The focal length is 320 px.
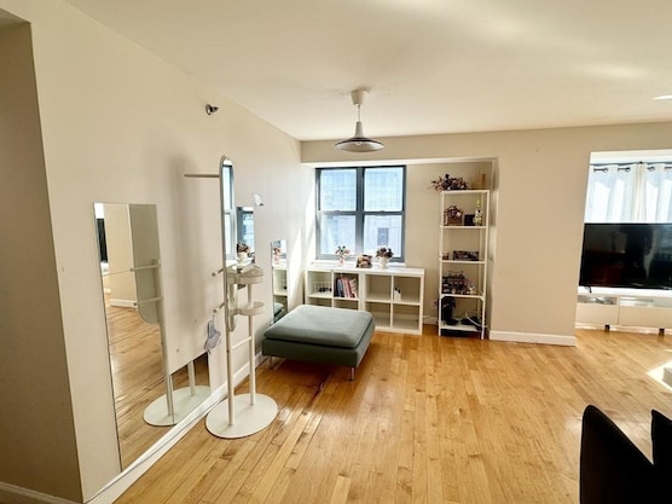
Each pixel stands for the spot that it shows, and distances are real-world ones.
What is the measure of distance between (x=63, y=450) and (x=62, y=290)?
2.49 feet

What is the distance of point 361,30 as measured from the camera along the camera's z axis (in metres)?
1.56

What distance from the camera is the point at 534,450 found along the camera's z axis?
195cm

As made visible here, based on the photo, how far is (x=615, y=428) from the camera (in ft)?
3.62

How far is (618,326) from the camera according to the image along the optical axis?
3.86m

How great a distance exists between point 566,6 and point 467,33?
412mm

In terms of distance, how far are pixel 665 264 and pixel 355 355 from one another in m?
3.80

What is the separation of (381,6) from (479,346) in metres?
3.33

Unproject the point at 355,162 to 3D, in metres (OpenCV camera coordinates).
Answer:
(0.26, -1.12, 3.96)

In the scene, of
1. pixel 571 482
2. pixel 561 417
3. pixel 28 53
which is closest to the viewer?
pixel 28 53

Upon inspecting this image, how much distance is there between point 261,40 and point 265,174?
153cm

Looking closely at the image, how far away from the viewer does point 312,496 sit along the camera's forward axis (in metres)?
1.68

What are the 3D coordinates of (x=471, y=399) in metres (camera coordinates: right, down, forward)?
(1.09, 1.17, 2.51)

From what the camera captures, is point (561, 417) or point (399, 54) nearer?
point (399, 54)

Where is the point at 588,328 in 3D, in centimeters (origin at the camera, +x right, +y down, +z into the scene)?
(324, 97, 394)

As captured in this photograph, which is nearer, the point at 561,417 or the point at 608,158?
the point at 561,417

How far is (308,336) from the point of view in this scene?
2868 millimetres

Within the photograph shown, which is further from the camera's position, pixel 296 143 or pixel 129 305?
pixel 296 143

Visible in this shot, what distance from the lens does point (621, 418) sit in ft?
7.27

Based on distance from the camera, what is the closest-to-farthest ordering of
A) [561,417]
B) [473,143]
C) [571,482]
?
[571,482], [561,417], [473,143]

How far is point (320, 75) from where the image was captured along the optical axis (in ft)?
6.79

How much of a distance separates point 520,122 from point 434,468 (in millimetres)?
3102

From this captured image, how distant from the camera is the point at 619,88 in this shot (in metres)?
2.18
